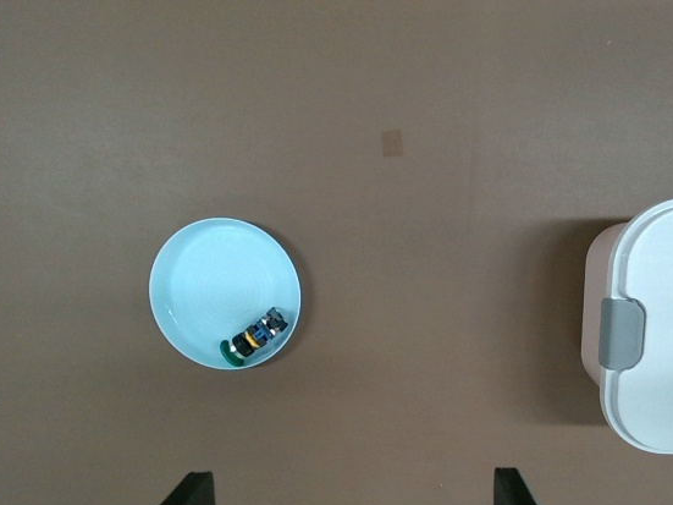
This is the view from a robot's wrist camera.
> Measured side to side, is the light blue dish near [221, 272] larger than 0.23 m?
No
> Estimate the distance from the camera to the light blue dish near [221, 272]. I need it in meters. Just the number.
0.583
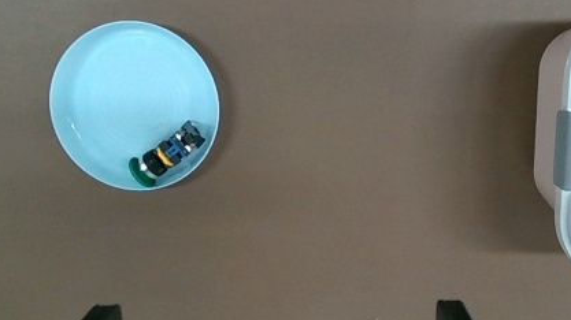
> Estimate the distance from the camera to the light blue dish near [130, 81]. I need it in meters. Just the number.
0.583
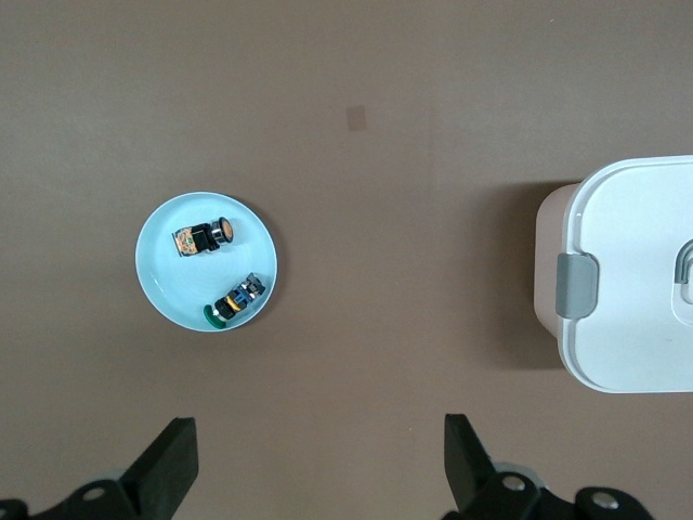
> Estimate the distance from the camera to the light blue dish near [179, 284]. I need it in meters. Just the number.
0.570
